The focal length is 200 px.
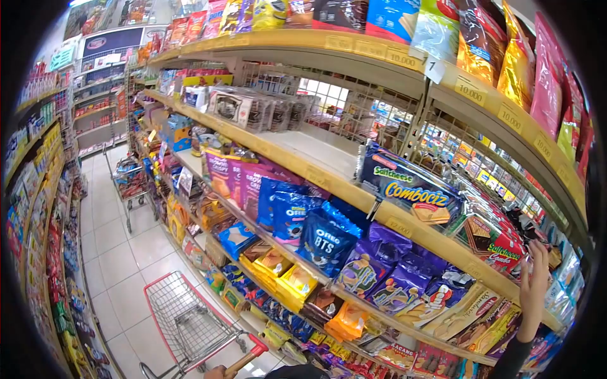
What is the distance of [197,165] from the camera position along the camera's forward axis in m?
0.74

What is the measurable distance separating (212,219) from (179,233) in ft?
1.94

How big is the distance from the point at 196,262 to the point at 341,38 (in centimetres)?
130.8

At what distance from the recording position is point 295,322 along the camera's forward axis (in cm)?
66.9

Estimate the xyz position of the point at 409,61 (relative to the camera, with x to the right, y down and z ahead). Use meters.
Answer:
(0.153, -0.189, 0.203)

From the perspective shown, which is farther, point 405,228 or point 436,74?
point 405,228

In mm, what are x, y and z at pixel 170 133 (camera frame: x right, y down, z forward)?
(-646, -282, 751)

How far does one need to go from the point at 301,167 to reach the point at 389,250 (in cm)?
23.5

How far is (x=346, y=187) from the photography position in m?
0.33

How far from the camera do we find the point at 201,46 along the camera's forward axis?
0.43m

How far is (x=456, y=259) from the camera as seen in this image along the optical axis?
0.24 metres

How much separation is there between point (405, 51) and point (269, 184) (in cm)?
42.3

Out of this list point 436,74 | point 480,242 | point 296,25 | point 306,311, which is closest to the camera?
point 436,74

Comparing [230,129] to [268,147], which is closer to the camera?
[268,147]

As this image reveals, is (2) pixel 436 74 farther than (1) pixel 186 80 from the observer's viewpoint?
No

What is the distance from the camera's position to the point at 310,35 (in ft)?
0.88

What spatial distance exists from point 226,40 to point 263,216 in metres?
0.50

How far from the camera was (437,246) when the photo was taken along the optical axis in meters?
0.26

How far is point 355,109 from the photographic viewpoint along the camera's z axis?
62.5 centimetres

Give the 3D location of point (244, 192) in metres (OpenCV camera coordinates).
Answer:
(-0.169, 0.001, 0.538)

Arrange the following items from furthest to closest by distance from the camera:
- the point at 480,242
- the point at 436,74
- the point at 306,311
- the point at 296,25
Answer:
1. the point at 306,311
2. the point at 296,25
3. the point at 480,242
4. the point at 436,74

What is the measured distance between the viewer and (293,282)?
0.50 metres

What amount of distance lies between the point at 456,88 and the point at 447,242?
0.792 feet
